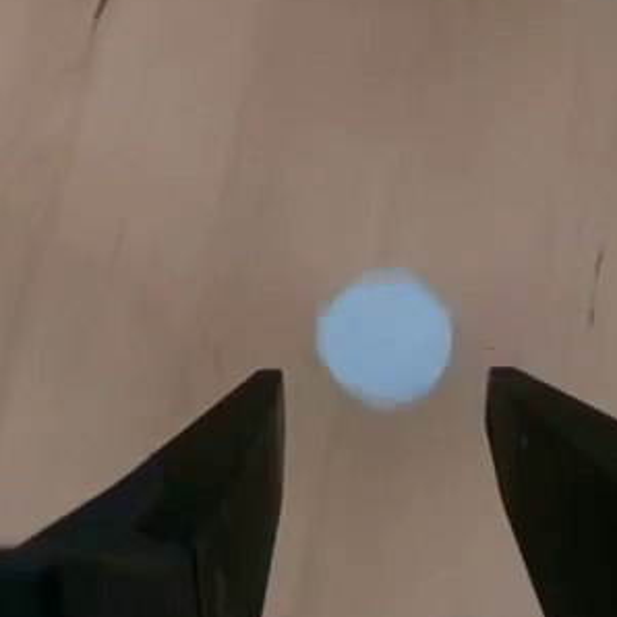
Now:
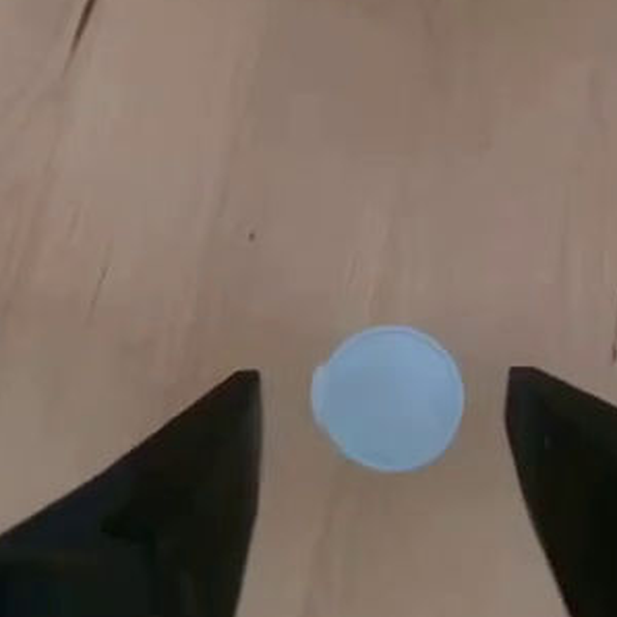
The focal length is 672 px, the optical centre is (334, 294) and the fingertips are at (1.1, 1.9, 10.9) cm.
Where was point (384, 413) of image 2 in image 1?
[381, 352]
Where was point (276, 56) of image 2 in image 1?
[282, 40]
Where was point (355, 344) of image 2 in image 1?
[355, 292]
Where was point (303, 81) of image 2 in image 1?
[307, 63]
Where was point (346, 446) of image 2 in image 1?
[346, 379]
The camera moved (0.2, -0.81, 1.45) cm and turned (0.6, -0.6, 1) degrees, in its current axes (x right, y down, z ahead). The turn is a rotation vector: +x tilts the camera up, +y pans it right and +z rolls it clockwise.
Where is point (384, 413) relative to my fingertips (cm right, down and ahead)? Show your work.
Match in image 1: (381, 352)
Lens distortion: small
Without the rotation = (381, 352) rotated by (-0.6, 0.6, -1) degrees = (389, 358)
Disparity in y = 358 - 413 = -55 px
Pixels from centre = 358 - 294 = 64 px
Depth = (focal length * move down - pixels from centre * move ahead) / disparity = (672 * (-0.81) - 64 * 1.45) / (-55) = (-544.32 - 92.8) / (-55) = -637.12 / (-55) = 11.6 cm
Right of the camera = (x - centre x) * depth / focal length = (384 - 334) * 11.6 / 672 = 0.9 cm
Down from the camera = (y - centre y) * depth / focal length = (413 - 294) * 11.6 / 672 = 2.1 cm
Offset = (right, down, depth) - fingertips = (0.9, 2.1, 11.6) - (1.1, 1.9, 10.9) = (-0.2, 0.2, 0.7) cm
Is that point where the fingertips would close? maybe
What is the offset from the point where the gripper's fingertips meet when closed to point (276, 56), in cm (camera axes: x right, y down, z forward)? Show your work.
Match in image 1: (282, 40)
Lens distortion: small
Without the rotation = (282, 40) rotated by (-0.6, 0.6, -1) degrees = (285, 49)
Disparity in x = 285 - 276 = 9 px, too small to triangulate
Depth by eye: about 18.5 cm
Right of the camera = (x - centre x) * depth / focal length = (276 - 334) * 18.5 / 672 = -1.6 cm
Down from the camera = (y - centre y) * depth / focal length = (56 - 294) * 18.5 / 672 = -6.6 cm
Offset = (right, down, depth) - fingertips = (-1.6, -6.6, 18.5) - (1.1, 1.9, 10.9) = (-2.7, -8.5, 7.6) cm
Is that point where the fingertips would close? no
